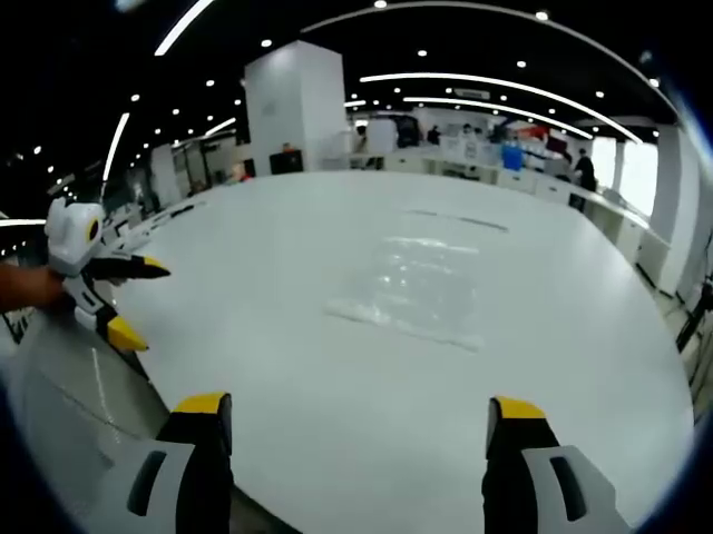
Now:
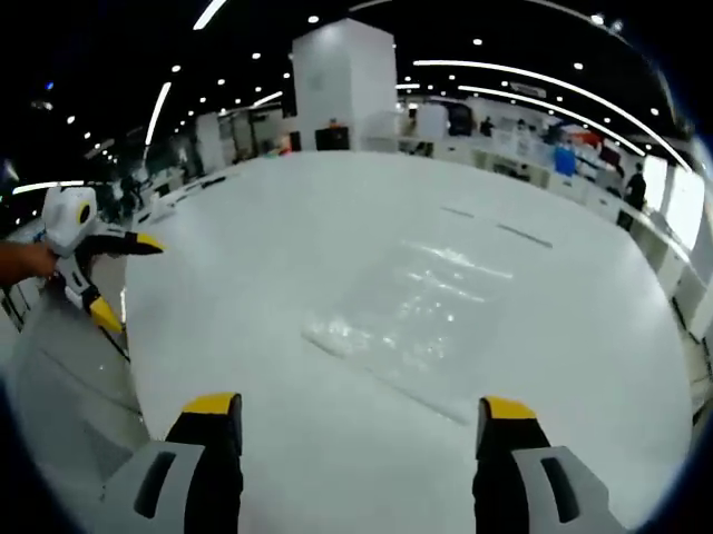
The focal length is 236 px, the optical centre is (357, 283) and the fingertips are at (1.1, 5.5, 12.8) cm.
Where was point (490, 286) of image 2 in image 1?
[464, 271]
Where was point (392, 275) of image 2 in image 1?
[375, 270]
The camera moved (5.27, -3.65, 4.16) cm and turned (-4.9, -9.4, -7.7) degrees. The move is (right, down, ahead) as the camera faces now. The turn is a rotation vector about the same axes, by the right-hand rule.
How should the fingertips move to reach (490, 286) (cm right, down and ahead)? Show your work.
Match in image 1: (464, 271)
Lens distortion: too large to triangulate
Depth ~ 25.8 cm
Right of the camera ~ 16.4 cm
Down from the camera ~ 0.4 cm
From the fingertips = (right, down, depth) - fingertips = (16.4, 0.4, 25.8) - (1.1, 5.5, 12.8) = (15.3, -5.1, 13.0) cm
Between the fingers? no
